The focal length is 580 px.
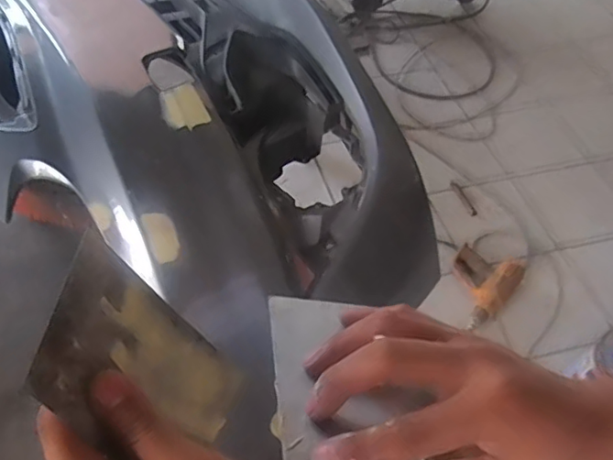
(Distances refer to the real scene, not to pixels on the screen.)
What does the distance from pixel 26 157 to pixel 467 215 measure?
4.942 ft

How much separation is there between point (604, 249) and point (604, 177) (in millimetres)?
362

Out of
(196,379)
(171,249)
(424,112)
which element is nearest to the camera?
(196,379)

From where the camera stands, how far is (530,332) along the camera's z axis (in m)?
1.695

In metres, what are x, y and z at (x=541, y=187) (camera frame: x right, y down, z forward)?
(0.760, -0.136, 1.980)

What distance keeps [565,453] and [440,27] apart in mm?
2680

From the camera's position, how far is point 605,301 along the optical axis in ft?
5.974

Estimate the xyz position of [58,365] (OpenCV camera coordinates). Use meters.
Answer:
(-0.104, 0.057, 0.235)

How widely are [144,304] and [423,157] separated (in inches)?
76.22

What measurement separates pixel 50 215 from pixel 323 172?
1239 millimetres

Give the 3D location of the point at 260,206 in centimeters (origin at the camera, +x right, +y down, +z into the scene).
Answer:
(-6.2, -3.1, 78.3)

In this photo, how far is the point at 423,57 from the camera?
2559mm

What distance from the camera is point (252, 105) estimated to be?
86.0 cm

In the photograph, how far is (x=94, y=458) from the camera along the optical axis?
0.231m

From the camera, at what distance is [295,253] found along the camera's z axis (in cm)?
79.2

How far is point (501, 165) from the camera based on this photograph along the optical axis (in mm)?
2184

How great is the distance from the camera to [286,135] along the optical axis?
0.901m

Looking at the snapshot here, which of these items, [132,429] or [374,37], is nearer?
[132,429]

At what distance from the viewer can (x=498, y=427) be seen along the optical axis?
268 mm

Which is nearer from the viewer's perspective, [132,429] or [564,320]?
[132,429]

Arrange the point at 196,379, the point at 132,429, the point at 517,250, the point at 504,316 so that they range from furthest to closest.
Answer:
the point at 517,250, the point at 504,316, the point at 196,379, the point at 132,429

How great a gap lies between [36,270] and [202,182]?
1.132 metres

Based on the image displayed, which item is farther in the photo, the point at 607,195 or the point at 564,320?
the point at 607,195
